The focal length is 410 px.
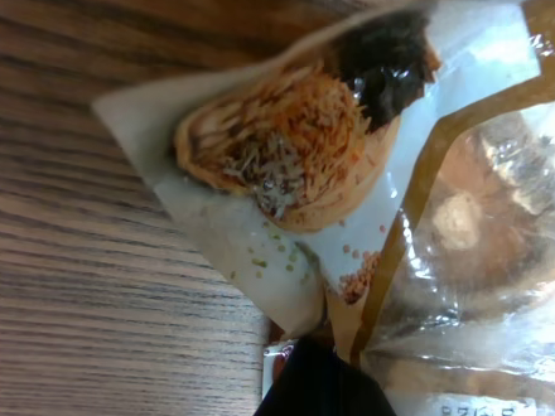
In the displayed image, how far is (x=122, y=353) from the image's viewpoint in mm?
111

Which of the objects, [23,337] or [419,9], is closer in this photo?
[419,9]

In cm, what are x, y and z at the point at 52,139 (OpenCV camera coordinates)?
(-4.2, -1.3, 8.3)

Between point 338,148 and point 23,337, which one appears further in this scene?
point 23,337

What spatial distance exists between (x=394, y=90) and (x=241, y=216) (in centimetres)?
3.8

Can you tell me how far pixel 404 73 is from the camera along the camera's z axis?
0.071 meters

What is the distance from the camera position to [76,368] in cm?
11.4

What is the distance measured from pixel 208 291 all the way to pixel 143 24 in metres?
0.059

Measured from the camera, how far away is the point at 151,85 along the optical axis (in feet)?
0.254

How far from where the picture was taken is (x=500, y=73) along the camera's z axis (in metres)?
0.073

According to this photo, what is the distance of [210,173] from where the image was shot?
0.081 m

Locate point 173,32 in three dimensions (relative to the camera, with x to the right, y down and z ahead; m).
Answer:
(-0.018, -0.030, 0.073)

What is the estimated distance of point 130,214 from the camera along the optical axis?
91mm

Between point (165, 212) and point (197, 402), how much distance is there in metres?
0.064

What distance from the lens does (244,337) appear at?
0.109 metres

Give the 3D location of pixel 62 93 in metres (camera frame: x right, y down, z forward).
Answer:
(-0.038, -0.021, 0.079)

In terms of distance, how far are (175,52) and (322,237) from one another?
44mm

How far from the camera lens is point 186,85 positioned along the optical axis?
77 millimetres

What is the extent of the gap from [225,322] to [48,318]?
0.138 feet

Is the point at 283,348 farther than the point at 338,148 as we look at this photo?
Yes
